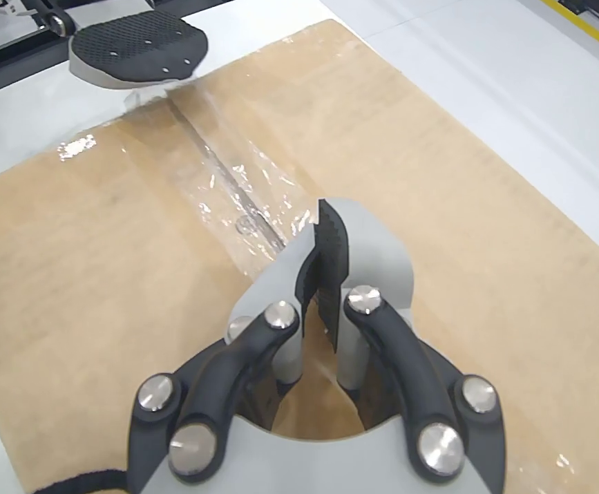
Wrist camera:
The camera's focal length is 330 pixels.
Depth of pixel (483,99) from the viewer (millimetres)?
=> That's 1198 millimetres.
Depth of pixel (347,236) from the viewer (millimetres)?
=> That's 91 millimetres.
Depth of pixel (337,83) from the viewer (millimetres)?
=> That's 178 millimetres.
